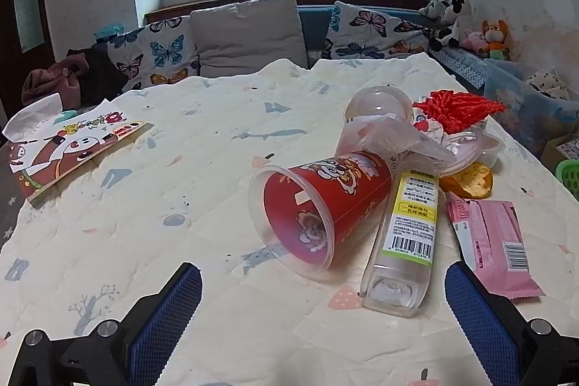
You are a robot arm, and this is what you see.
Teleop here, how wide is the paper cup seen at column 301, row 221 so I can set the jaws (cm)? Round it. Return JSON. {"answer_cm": 8}
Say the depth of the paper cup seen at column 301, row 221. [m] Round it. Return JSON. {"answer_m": 0.28}
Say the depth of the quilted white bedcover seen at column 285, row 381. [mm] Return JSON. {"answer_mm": 169}
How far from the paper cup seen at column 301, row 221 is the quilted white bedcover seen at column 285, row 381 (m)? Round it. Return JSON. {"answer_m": 0.15}
